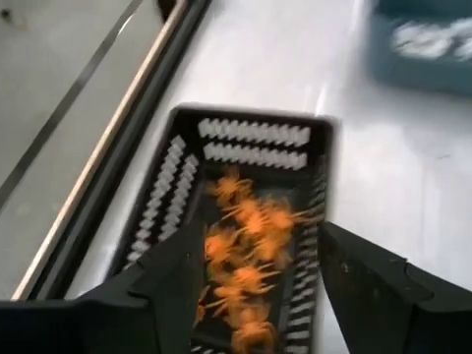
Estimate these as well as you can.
After a pan to centre the blue-grey bin at (x=449, y=75) that stops halfway, on which side of centre does the blue-grey bin at (x=449, y=75) remain, right or left?
Answer:
Right.
Suppose the blue-grey bin at (x=449, y=75) and a cup placed at the exact middle of the image trade positions. Which way does the cup travel, right or left?
Answer:
Right.
